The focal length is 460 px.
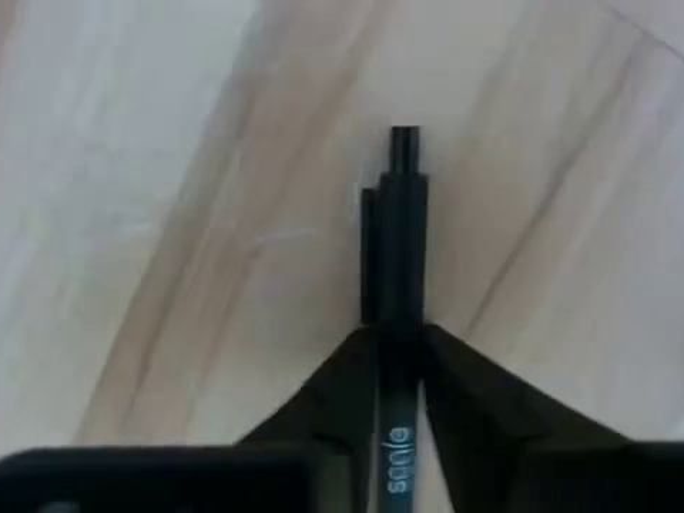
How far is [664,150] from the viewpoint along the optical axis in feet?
0.238

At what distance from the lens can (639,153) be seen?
0.239 feet

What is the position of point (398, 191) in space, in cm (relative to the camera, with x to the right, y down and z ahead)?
(0.9, -1.0, 7.4)

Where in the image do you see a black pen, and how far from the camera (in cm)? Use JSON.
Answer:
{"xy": [399, 242], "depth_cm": 7.7}

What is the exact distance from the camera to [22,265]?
8.0 cm

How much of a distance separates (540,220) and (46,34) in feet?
0.268

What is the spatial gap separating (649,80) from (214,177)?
6.9cm

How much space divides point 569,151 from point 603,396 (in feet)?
0.162

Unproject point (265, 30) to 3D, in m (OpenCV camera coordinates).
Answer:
(-0.011, -0.033, 0.067)

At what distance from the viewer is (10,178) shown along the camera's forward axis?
0.247 feet

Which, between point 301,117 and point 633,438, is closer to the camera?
point 301,117

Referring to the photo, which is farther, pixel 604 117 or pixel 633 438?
pixel 633 438

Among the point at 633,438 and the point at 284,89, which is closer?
the point at 284,89

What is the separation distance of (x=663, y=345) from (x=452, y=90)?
0.062 metres

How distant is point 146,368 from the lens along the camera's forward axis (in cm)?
8.5

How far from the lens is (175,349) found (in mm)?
84

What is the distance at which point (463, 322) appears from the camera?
83mm

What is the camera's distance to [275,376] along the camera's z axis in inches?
3.39
